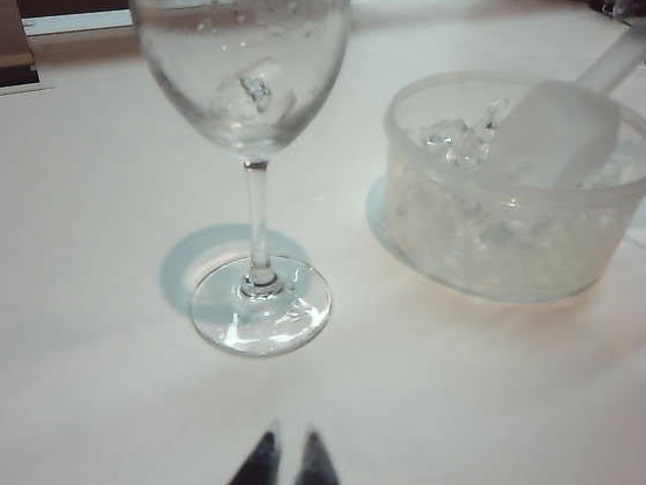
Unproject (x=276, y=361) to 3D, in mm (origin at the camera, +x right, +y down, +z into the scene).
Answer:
(-22, 57, 255)

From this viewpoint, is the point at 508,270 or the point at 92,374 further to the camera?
the point at 508,270

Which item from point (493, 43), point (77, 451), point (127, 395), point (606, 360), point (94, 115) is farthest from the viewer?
point (493, 43)

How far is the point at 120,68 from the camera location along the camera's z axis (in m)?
0.527

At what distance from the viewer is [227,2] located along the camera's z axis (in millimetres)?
171

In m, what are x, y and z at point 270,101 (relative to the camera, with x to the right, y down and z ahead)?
(-0.019, -0.051, 0.192)

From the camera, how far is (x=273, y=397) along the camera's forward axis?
240 millimetres

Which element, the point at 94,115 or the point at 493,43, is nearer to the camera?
the point at 94,115

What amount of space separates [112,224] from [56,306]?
0.229ft

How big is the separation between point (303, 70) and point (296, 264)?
139 mm

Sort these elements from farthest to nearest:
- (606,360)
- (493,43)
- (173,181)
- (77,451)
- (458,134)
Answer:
1. (493,43)
2. (173,181)
3. (458,134)
4. (606,360)
5. (77,451)

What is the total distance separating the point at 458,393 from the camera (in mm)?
243

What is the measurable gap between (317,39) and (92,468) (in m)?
0.184

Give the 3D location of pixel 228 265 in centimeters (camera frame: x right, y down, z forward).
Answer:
(-5.4, 1.3, 30.3)

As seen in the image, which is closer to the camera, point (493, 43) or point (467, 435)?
point (467, 435)

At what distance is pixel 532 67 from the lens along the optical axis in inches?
22.86

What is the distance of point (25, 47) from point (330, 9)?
485mm

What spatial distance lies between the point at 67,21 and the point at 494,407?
59.3 centimetres

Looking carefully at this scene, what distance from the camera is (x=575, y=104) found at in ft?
1.108

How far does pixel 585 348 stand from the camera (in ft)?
0.874

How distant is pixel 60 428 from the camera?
22.6cm

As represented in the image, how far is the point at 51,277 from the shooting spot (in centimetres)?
29.6

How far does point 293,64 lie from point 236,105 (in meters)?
0.025
